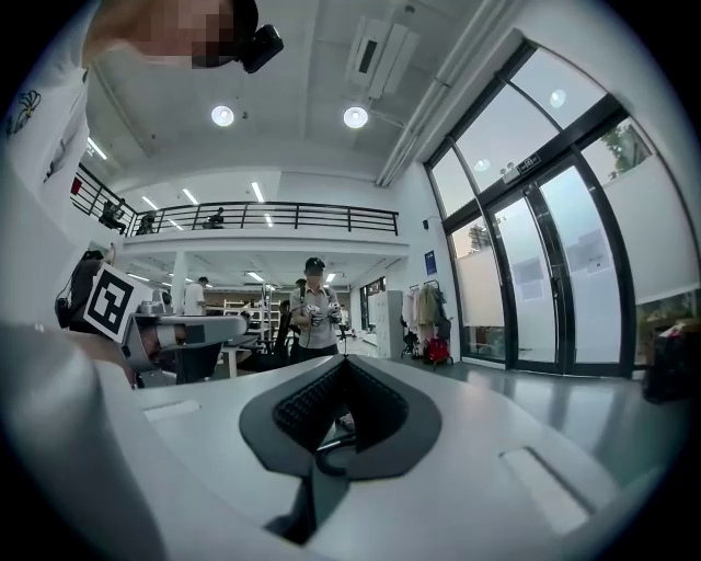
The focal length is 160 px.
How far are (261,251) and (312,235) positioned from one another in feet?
3.494

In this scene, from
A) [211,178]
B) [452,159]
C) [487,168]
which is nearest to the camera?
[487,168]

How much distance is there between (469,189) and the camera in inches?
86.42

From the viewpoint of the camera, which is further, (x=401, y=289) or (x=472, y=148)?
(x=401, y=289)

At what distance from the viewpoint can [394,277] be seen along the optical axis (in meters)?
4.131

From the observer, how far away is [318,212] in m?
3.477

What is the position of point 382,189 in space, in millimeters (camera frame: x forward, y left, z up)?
(4094, -866, 2350)

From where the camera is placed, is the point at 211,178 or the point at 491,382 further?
the point at 211,178

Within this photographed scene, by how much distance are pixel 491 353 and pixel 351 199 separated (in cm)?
409.4

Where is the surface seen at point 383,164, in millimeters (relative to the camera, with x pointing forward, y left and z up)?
(4087, -938, 3137)

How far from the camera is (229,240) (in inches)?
111.21

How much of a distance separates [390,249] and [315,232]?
1.605 m

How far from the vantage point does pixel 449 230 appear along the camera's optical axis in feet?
8.831

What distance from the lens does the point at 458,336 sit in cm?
240.8

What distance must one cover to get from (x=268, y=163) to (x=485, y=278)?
16.488 ft

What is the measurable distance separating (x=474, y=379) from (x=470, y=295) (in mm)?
1309

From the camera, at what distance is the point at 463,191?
2.310 meters

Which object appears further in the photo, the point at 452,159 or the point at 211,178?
the point at 211,178

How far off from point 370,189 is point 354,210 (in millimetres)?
931

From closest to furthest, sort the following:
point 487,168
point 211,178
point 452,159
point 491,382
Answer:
1. point 491,382
2. point 487,168
3. point 452,159
4. point 211,178

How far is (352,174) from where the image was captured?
12.598 feet

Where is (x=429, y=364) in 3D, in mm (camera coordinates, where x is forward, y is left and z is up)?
(2402, -1315, -1454)

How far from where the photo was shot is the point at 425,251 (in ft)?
9.832
